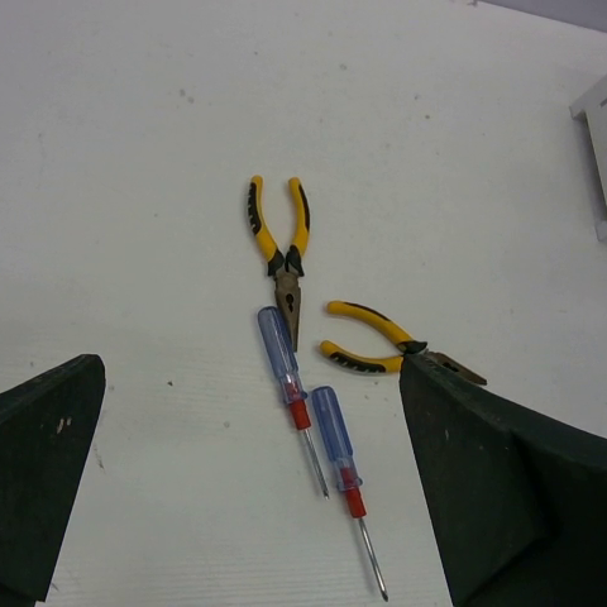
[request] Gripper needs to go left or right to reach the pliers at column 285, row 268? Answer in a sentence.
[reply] To bring the tool in line with the pliers at column 285, row 268, nudge it right.
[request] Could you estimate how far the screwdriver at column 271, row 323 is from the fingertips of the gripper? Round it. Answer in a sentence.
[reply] The screwdriver at column 271, row 323 sits 25 centimetres from the gripper's fingertips.
